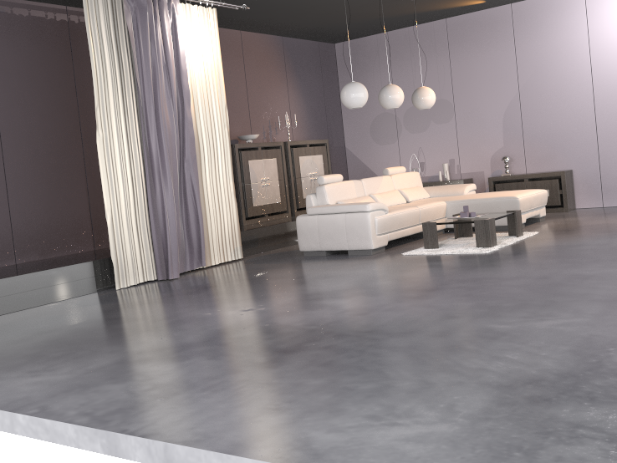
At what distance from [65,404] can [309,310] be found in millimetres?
2006

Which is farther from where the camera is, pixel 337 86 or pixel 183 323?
pixel 337 86

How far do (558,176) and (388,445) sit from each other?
8.79 m

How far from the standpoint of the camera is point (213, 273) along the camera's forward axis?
741 cm

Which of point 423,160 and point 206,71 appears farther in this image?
point 423,160

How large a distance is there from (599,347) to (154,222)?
186 inches

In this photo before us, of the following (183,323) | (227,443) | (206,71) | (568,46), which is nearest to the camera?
(227,443)

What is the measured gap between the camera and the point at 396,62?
1179cm

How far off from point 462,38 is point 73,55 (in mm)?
5911

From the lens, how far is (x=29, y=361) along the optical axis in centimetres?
423

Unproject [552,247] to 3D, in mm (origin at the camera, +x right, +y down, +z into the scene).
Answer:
(2202, 145, 6833)

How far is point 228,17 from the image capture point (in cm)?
946

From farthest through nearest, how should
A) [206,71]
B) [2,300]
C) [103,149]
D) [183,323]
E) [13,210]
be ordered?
[206,71] > [13,210] > [103,149] > [2,300] > [183,323]

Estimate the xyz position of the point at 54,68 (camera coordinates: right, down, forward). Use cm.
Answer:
(-272, -175, 777)

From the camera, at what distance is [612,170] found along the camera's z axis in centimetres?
1022

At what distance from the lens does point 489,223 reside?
23.5ft

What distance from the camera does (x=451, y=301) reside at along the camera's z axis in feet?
15.8

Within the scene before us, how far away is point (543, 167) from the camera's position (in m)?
10.7

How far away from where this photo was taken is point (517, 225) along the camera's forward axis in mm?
7798

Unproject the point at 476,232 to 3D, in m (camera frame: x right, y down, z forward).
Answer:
(1.61, 0.01, 7.24)

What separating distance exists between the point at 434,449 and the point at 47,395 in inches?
76.7

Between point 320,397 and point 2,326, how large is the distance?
135 inches

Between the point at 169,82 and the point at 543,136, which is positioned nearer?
the point at 169,82
